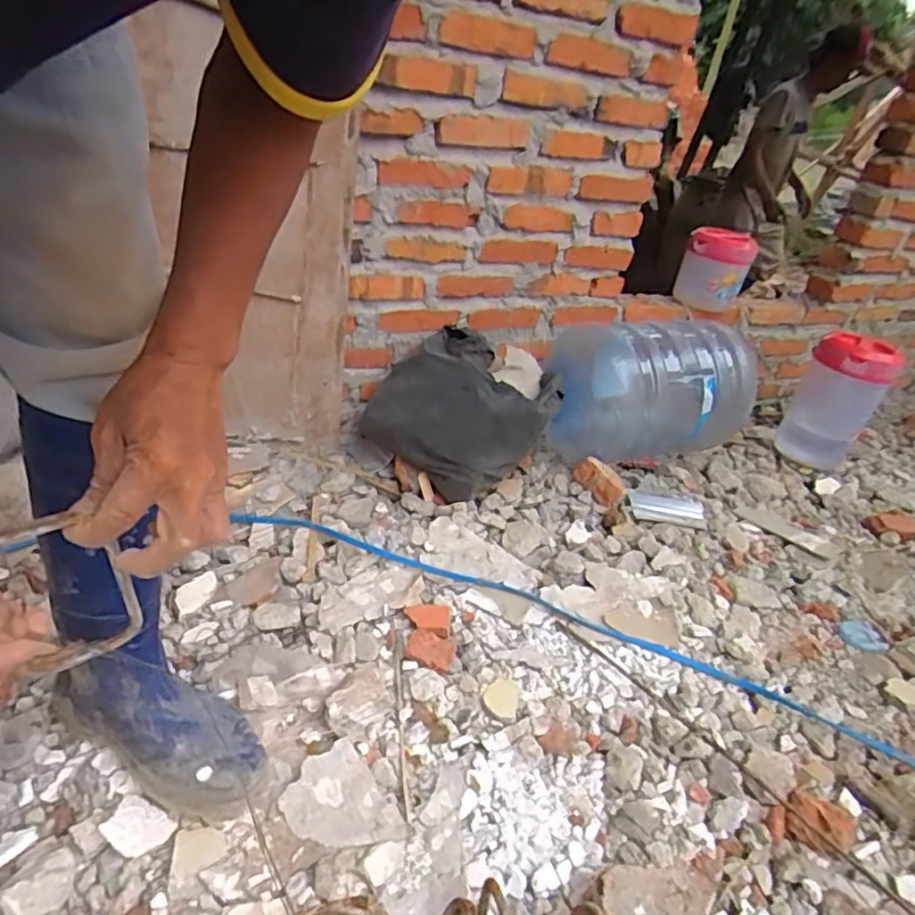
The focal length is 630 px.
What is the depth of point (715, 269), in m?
1.30
